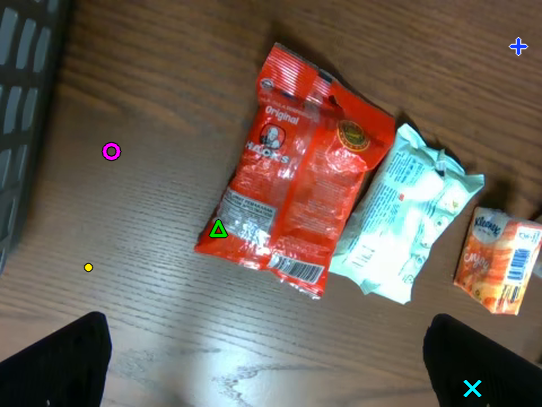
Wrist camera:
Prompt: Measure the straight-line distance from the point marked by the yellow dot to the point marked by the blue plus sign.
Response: 393mm

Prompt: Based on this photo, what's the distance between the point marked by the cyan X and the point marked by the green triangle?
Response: 217mm

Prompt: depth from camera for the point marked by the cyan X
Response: 77mm

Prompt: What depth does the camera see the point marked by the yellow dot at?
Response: 301mm

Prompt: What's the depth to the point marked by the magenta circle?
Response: 282mm

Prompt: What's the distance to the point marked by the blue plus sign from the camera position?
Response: 294mm

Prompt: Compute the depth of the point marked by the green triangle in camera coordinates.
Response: 276mm

